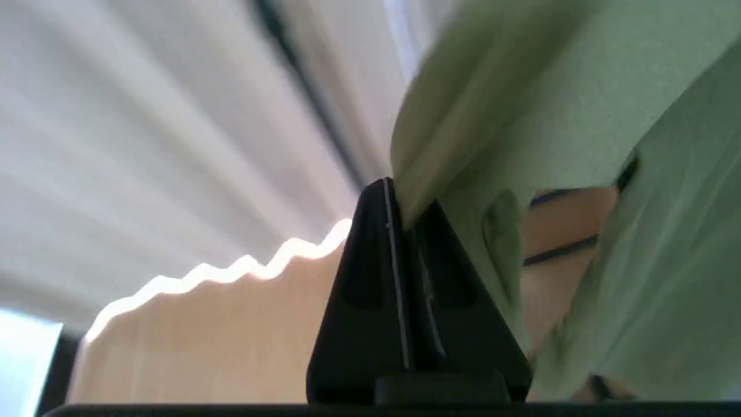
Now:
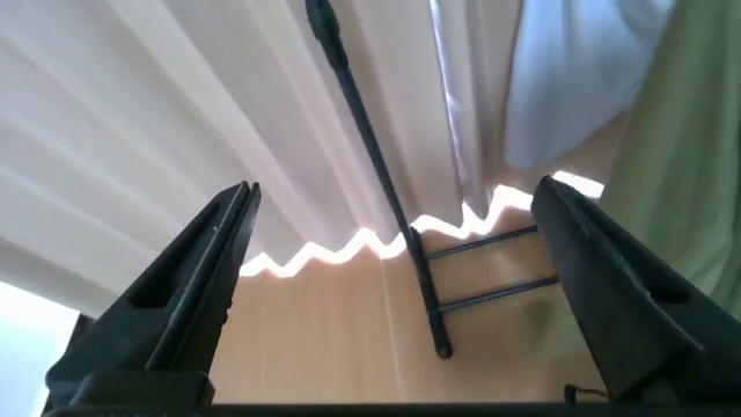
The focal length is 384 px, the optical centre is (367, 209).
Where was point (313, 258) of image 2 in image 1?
[295, 257]
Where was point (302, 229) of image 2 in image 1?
[281, 228]
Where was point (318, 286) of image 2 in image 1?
[302, 284]
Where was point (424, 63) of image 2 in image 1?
[385, 53]
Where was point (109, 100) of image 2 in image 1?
[58, 115]
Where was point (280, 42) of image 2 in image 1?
[234, 42]
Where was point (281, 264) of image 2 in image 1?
[263, 265]
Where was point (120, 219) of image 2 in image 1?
[90, 235]
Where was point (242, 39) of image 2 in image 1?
[193, 42]
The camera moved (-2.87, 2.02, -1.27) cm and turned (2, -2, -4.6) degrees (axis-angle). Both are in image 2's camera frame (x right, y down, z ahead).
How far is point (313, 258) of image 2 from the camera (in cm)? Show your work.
Same point in image 1: (295, 257)
Lens distortion: small
With the camera's turn undone = (295, 257) rotated by (-2, 2, 4.6) degrees = (304, 265)
Shift in x = 304 − 313 = -9 px, too small to triangulate
Depth by eye ≈ 134.2 cm
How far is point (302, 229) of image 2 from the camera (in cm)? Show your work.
Same point in image 1: (281, 228)
Lens distortion: small
With the camera's turn undone = (281, 228) rotated by (-2, 2, 4.6) degrees = (293, 235)
Shift in x = 293 − 302 = -9 px, too small to triangulate
Depth by eye ≈ 126.7 cm
